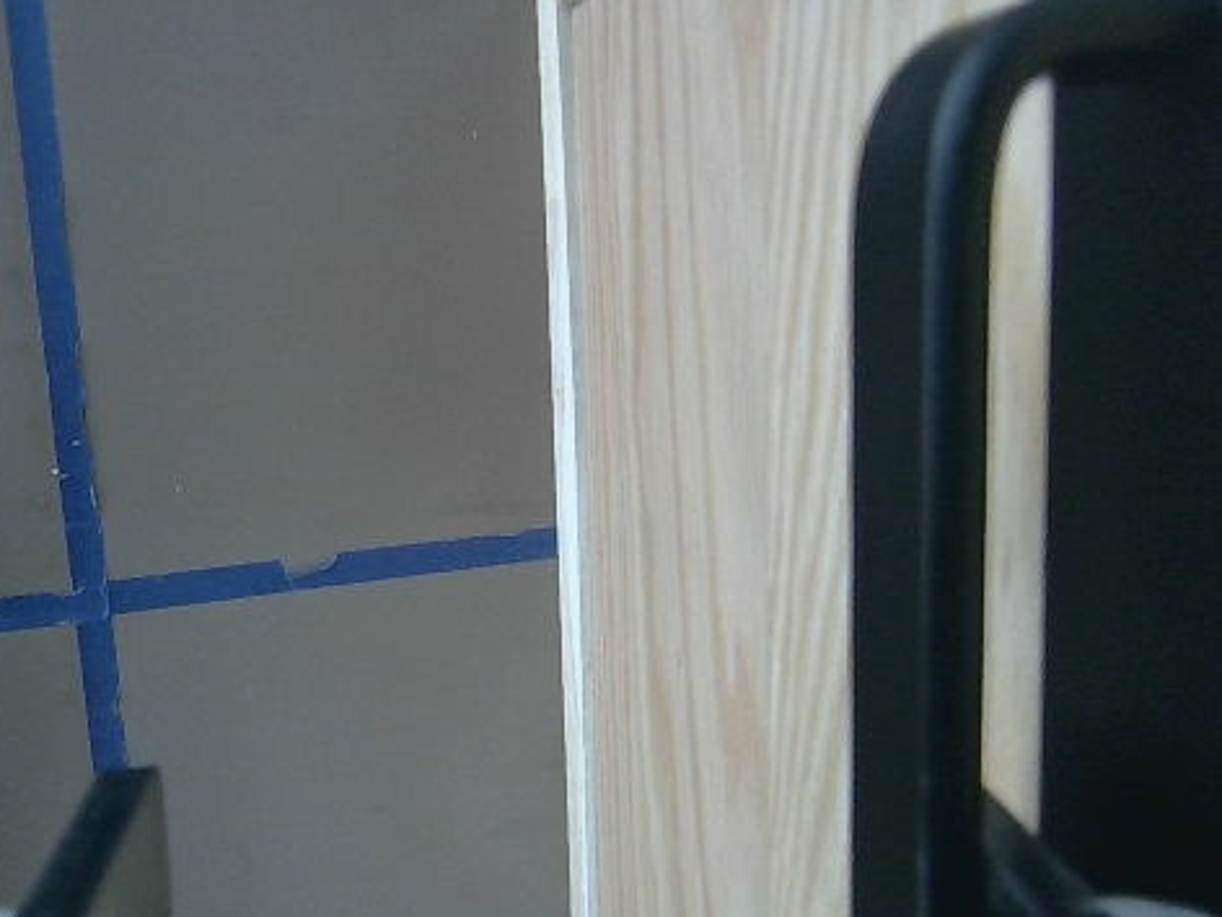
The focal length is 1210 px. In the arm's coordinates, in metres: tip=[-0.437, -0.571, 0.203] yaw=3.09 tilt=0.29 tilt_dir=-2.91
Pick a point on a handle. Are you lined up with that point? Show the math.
Handle: pixel (915, 672)
Going straight down, the gripper lands at: (306, 565)
Offset right in the image ~ 0.028 m
Offset up in the image ~ 0.025 m, after correcting for the viewing angle (in raw pixels, the point is below the landing spot)
Image right, in the arm's axes = (cos(yaw), sin(yaw)) = (cos(3.09), sin(3.09)) = (-0.999, 0.052)
Image up, in the arm's axes = (-sin(yaw), cos(yaw)) = (-0.052, -0.999)
Move = offset right * image right + offset up * image up = 0.028 * (-0.999, 0.052) + 0.025 * (-0.052, -0.999) = (-0.029, -0.024) m
Goal = tip + move = (-0.437, -0.571) + (-0.029, -0.024) = (-0.466, -0.595) m
Distance to move = sqrt((-0.029)**2 + (-0.024)**2) = 0.038 m
Lined up (within 0.02 m)? 0.038 >= 0.02, so no
